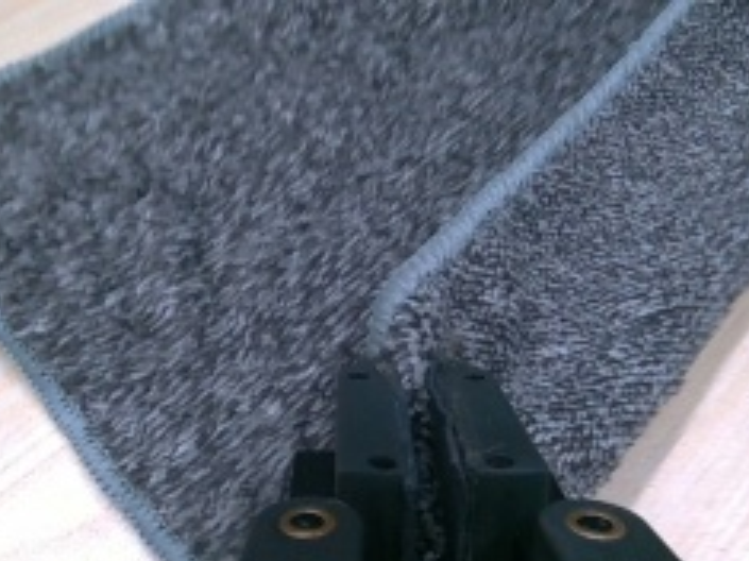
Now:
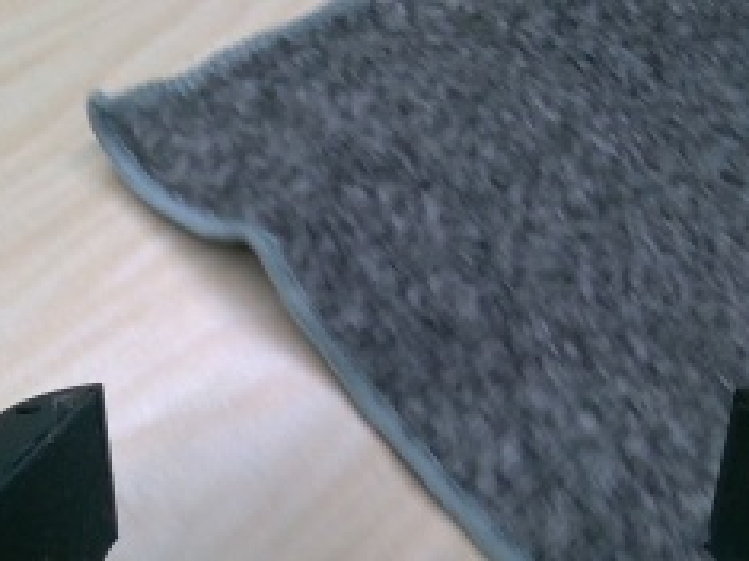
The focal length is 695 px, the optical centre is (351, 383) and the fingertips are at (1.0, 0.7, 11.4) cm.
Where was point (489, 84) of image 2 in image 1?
[228, 91]
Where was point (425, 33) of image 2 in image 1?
[182, 49]
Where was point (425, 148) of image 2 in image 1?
[153, 156]
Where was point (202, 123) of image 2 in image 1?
out of view
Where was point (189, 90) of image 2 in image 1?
out of view
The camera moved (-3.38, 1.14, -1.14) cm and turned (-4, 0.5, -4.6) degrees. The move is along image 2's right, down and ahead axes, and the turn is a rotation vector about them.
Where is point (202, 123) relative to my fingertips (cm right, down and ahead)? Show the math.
Same point in image 1: out of view, so can't triangulate
Depth by eye ≈ 18.8 cm
Right of the camera = (x - centre x) × depth / focal length = (202 - 351) × 18.8 / 695 = -4.0 cm
Down from the camera = (y - centre y) × depth / focal length = (123 - 383) × 18.8 / 695 = -7.0 cm
From the fingertips = (right, down, depth) - fingertips = (-4.0, -7.0, 18.8) - (1.0, 0.7, 11.4) = (-5.0, -7.7, 7.4) cm
If I closed now, would that point be between the fingertips? no
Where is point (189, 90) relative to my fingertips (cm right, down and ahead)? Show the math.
Same point in image 1: out of view, so can't triangulate
Depth by eye ≈ 19.4 cm
Right of the camera = (x - centre x) × depth / focal length = (189 - 351) × 19.4 / 695 = -4.5 cm
Down from the camera = (y - centre y) × depth / focal length = (90 - 383) × 19.4 / 695 = -8.2 cm
From the fingertips = (right, down, depth) - fingertips = (-4.5, -8.2, 19.4) - (1.0, 0.7, 11.4) = (-5.5, -8.9, 8.0) cm
If I closed now, would that point be between the fingertips? no
